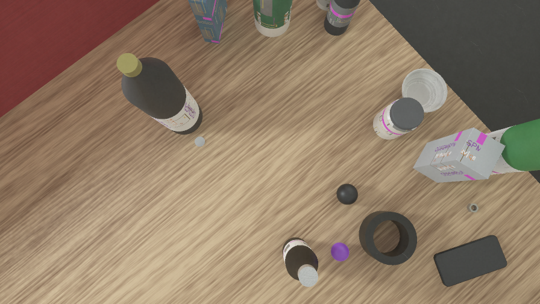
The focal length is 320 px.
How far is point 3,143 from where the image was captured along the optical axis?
750 mm

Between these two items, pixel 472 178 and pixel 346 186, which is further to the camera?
pixel 346 186

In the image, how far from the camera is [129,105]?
764 mm

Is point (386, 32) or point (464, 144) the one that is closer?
point (464, 144)

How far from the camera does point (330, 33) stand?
0.787 meters

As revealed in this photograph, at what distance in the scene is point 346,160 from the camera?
0.749 m

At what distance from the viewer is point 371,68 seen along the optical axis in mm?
780

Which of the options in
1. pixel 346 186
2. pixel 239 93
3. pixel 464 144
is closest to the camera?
pixel 464 144

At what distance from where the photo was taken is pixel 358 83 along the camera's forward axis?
0.775m

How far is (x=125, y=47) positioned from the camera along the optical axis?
0.783 metres

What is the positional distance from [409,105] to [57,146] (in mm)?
793

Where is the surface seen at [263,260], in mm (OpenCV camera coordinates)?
(-16, 243, 718)

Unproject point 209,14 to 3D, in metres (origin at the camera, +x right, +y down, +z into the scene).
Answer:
(-0.125, -0.283, 0.658)

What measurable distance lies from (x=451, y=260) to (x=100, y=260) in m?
0.785

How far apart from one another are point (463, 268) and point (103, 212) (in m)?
0.820

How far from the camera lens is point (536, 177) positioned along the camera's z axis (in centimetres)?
137.0

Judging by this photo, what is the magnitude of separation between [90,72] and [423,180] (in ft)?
2.744
